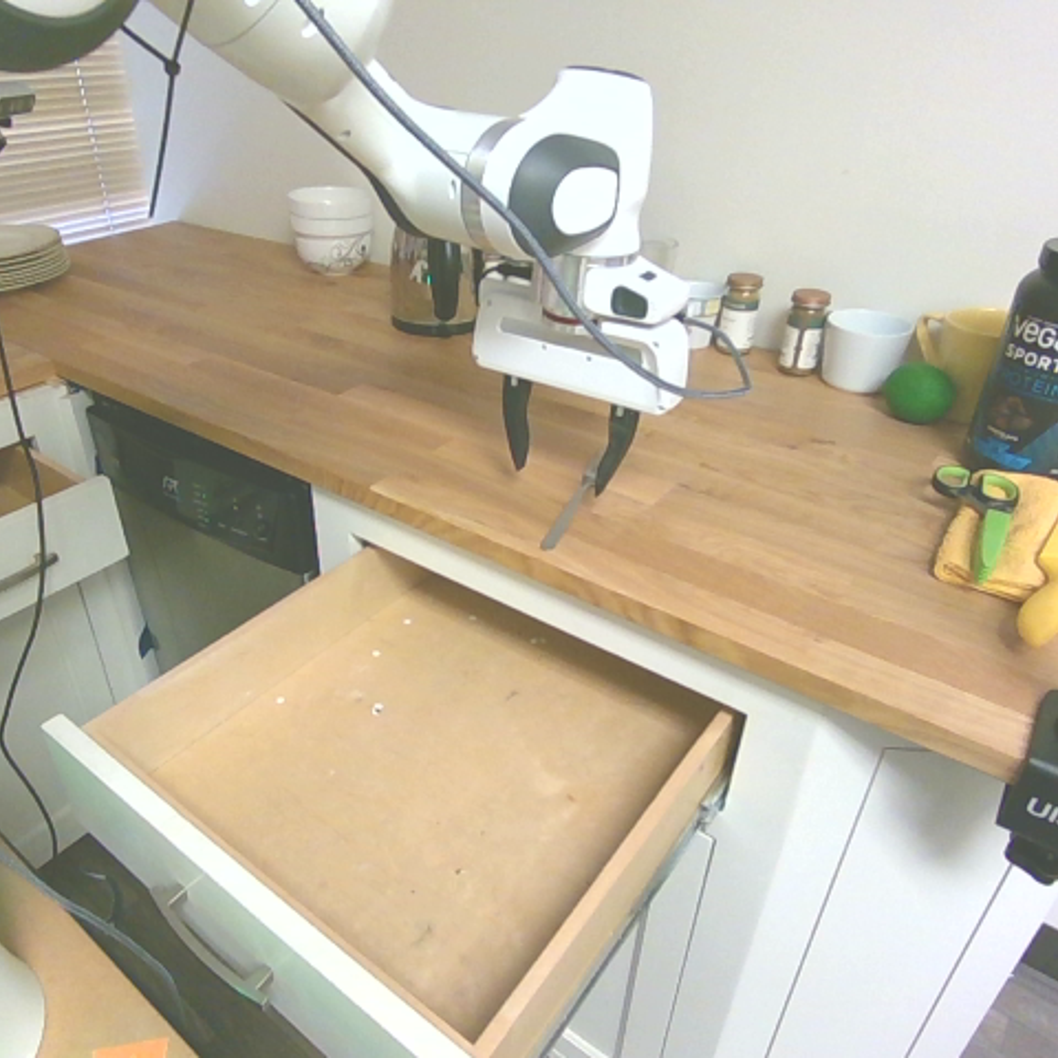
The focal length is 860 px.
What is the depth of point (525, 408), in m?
0.801
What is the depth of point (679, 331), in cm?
69.1
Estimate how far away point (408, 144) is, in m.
0.634
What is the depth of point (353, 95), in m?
0.579
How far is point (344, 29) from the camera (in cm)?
43.1
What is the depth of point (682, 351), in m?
0.693
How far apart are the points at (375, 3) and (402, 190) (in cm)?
21.5
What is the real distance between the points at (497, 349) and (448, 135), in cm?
20.8
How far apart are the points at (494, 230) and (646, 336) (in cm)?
15.8
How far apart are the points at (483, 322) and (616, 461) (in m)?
0.173
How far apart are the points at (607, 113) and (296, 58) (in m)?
0.268
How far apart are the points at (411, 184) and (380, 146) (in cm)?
3.6
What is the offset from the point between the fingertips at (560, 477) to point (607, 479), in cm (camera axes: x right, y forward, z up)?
3.6, -4.1, -0.4
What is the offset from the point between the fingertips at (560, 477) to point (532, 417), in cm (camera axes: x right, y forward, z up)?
-2.7, -0.1, 5.6
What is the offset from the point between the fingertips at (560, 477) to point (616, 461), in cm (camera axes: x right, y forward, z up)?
4.3, -4.6, 1.1
